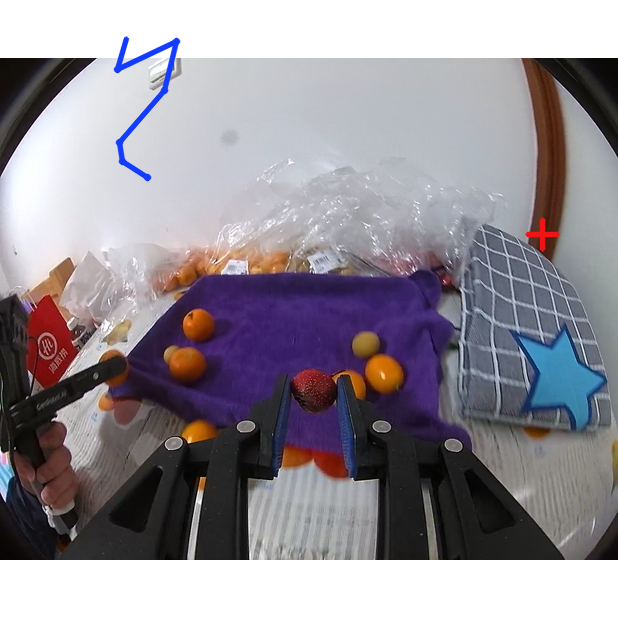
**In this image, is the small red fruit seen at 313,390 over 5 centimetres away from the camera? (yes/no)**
yes

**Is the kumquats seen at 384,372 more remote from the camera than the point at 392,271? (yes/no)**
no

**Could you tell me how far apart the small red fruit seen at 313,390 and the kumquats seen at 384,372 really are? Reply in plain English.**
I get 9.6 centimetres.

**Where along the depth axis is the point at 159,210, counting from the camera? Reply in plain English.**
Depth: 44.6 centimetres.

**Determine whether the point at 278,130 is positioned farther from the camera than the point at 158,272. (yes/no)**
no

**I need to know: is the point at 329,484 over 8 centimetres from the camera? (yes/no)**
yes

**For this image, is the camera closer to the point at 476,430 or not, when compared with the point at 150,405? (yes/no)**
yes

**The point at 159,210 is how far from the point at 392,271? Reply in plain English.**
Roughly 53.9 centimetres in a straight line.

